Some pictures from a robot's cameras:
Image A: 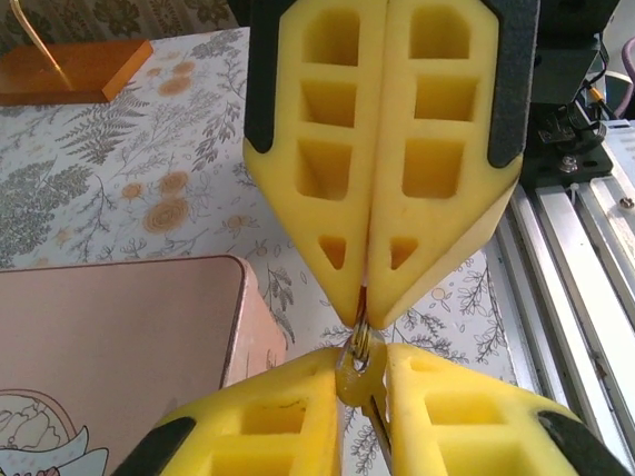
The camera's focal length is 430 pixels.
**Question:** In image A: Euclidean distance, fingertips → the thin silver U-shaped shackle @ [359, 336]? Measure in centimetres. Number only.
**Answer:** 1.6

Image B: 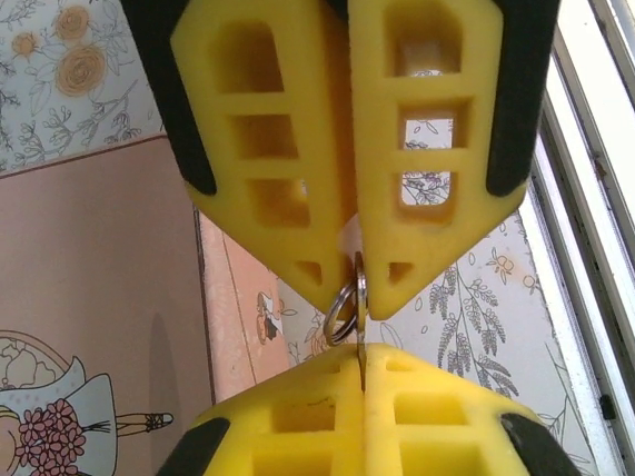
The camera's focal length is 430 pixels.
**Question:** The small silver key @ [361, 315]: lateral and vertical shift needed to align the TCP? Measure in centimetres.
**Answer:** 0.1 to the left, then 1.9 up

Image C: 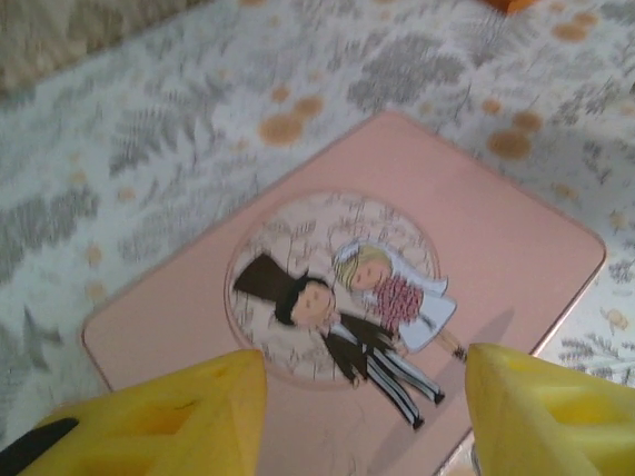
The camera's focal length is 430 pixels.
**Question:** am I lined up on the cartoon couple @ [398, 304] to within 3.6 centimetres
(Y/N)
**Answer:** N

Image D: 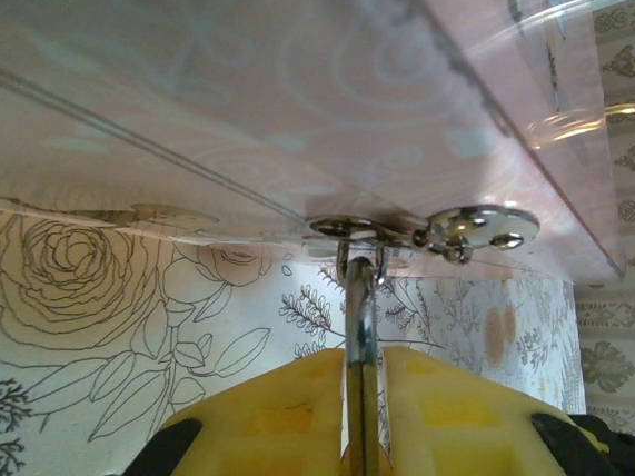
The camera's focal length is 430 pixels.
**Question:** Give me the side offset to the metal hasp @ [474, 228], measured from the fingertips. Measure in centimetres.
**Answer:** 1.3 to the right

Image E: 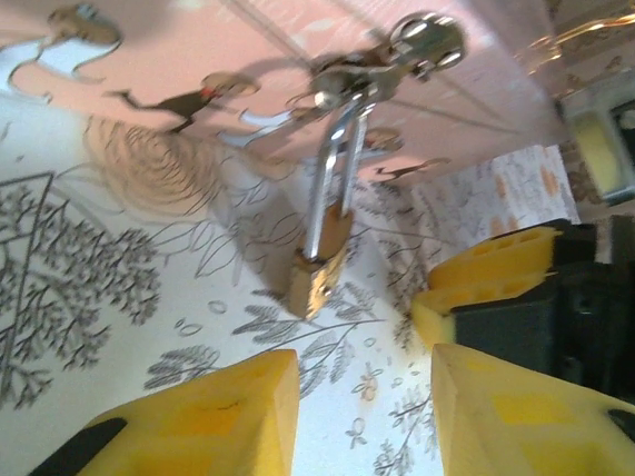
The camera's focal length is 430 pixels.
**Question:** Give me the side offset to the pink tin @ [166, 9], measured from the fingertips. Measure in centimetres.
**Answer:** 3.4 to the left

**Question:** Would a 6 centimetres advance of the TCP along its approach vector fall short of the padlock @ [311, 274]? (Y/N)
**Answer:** N

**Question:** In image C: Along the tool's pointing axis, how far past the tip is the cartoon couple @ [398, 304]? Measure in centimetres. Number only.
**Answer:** 11.3

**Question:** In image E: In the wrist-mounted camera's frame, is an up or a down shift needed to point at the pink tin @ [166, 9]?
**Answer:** up

